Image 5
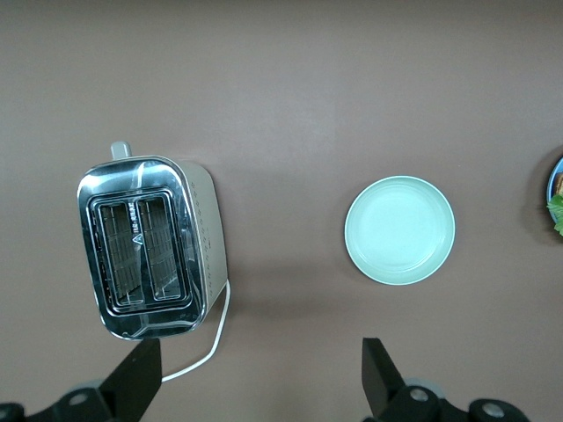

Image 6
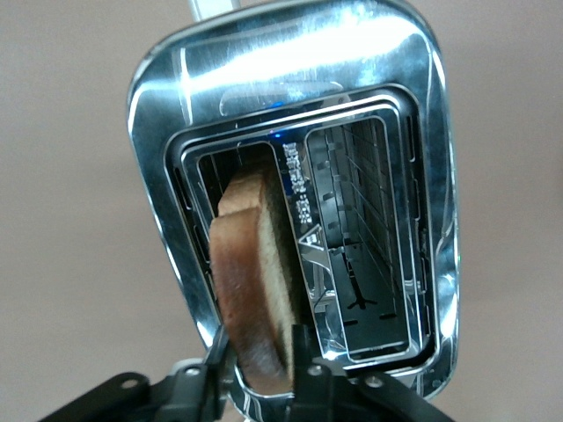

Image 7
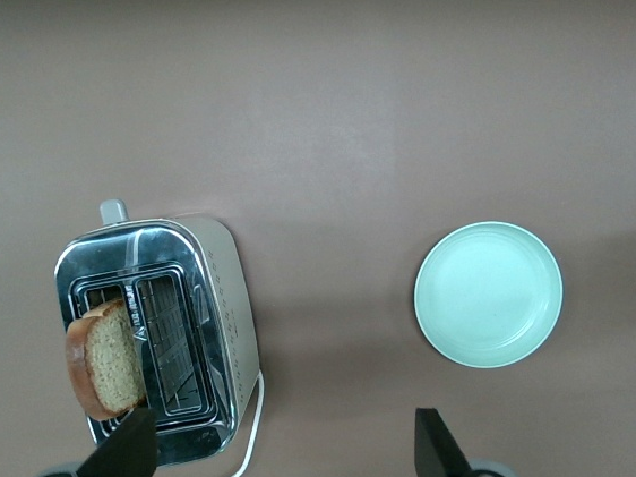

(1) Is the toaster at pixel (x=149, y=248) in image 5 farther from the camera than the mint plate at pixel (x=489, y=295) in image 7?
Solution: no
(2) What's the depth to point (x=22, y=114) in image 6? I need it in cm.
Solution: 32.5 centimeters
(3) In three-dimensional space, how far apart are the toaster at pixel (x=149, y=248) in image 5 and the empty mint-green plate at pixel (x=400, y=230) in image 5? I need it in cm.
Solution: 43.1 centimeters
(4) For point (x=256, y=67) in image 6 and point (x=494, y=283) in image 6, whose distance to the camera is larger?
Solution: point (x=494, y=283) in image 6
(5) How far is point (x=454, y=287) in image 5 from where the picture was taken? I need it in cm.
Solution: 64.4 centimeters
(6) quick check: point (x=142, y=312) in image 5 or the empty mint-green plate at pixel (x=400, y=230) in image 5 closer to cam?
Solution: point (x=142, y=312) in image 5
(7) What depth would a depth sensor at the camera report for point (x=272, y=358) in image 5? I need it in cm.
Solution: 66.3 centimeters
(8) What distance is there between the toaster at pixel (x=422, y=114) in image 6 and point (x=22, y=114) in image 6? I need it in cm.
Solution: 36.2 centimeters
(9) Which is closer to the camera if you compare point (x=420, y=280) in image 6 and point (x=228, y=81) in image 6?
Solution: point (x=228, y=81) in image 6
